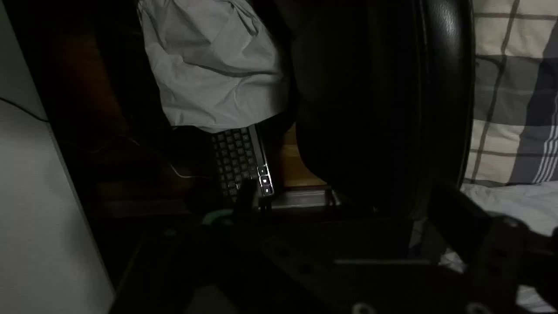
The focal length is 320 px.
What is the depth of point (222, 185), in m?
0.755
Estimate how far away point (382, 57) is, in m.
0.363
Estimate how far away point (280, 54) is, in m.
0.739
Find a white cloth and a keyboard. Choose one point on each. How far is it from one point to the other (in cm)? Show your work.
White cloth: pixel (212, 50), depth ≈ 71.2 cm
Keyboard: pixel (241, 160), depth ≈ 76.4 cm
Offset across the image ≈ 25.2 cm
Depth offset = 76.4 − 71.2 = 5.2 cm
Total distance = √(offset across the image² + depth offset²) = √(25.2² + 5.2²) = 25.7 cm
